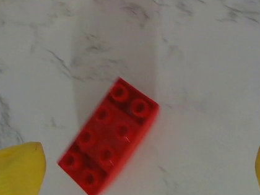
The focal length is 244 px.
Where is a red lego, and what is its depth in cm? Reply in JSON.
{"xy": [109, 137], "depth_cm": 14.0}
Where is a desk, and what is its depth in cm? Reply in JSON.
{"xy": [229, 36], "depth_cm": 16.4}
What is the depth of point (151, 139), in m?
0.154
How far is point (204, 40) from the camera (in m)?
0.167
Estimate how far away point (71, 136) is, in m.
0.167
